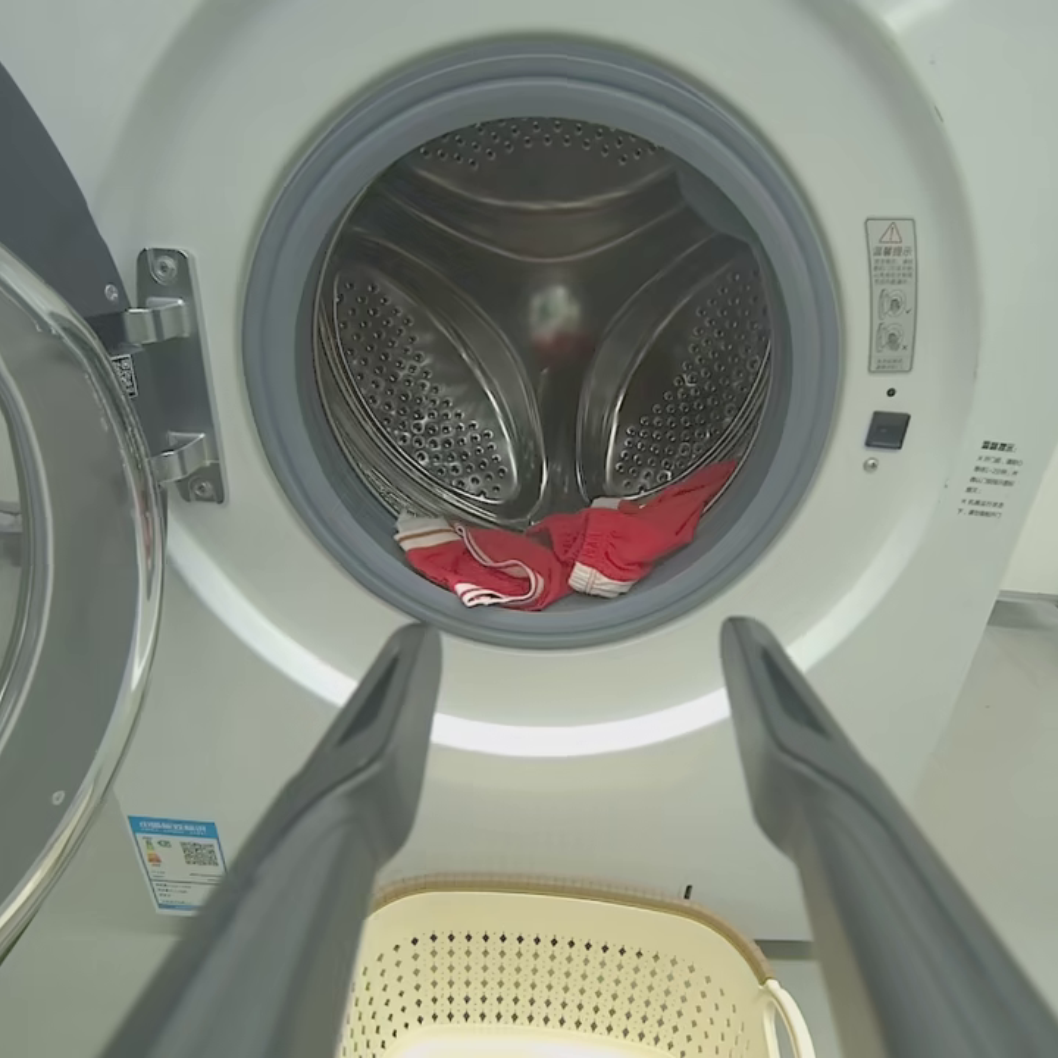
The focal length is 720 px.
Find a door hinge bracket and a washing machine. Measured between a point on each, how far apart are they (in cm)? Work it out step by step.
Door hinge bracket: pixel (152, 332), depth ≈ 37.6 cm
Washing machine: pixel (204, 284), depth ≈ 38.4 cm
Offset across the image ≈ 3.8 cm
Depth offset = 38.4 - 37.6 = 0.8 cm
Straight-line distance = √(offset across the image² + depth offset²) = √(3.8² + 0.8²) = 3.9 cm
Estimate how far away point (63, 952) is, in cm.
56.7
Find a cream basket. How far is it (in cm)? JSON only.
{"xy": [512, 967], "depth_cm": 52.5}
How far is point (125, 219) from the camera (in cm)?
35.8
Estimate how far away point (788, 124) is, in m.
0.344
